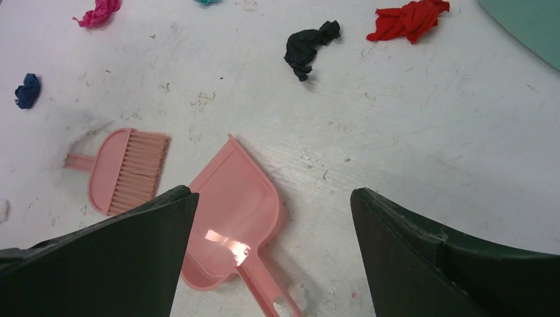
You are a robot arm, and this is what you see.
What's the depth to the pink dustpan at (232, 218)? ~0.327 metres.
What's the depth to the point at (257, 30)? ~0.373 metres.
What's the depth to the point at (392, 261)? ~0.097 metres.
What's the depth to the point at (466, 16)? ~0.293 metres.
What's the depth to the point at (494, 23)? ~0.283 metres.
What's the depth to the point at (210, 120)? ~0.366 metres.
